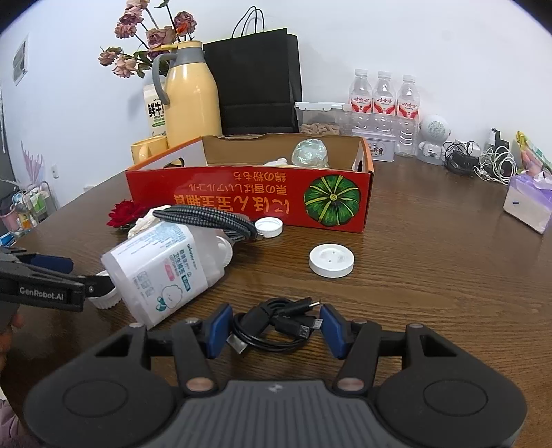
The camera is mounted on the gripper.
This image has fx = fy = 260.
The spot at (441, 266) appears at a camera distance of 0.22 m.
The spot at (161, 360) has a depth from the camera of 0.14 m.
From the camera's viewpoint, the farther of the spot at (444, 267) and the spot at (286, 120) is the spot at (286, 120).
